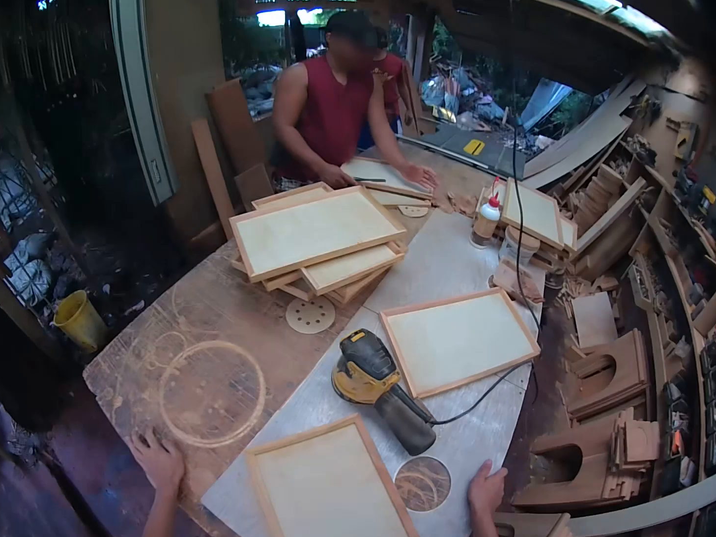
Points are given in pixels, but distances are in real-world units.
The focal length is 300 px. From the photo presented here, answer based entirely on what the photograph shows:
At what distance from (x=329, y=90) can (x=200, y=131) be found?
3.039 ft

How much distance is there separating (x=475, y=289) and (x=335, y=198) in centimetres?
48.2

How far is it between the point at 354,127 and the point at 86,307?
1773 millimetres

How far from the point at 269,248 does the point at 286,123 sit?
64.6 cm

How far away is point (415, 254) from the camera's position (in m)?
0.937

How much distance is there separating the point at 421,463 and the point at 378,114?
123.1 cm

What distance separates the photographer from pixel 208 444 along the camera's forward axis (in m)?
0.480

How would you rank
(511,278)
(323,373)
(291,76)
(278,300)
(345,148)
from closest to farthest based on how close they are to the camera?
(323,373), (278,300), (511,278), (291,76), (345,148)

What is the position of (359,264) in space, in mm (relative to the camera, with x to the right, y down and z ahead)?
(4, -9, 702)

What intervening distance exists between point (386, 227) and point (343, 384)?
0.397 meters

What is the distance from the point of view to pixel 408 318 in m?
0.750

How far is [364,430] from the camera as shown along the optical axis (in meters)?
0.530

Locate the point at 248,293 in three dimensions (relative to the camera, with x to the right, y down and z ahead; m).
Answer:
(-0.288, 0.065, 0.765)

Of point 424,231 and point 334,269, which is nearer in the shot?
point 334,269

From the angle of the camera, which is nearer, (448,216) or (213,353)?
(213,353)

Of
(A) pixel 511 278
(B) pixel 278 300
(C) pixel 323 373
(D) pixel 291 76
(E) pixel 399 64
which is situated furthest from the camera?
(E) pixel 399 64

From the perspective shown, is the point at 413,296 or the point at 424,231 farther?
the point at 424,231

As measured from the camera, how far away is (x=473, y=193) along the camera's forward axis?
4.120ft

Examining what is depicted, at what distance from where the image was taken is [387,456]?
510mm

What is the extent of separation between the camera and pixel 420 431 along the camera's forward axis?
48.9cm

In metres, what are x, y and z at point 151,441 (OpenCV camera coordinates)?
(-0.411, 0.344, 0.431)

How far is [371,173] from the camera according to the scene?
1.189 meters

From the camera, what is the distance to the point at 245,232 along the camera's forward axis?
27.48 inches
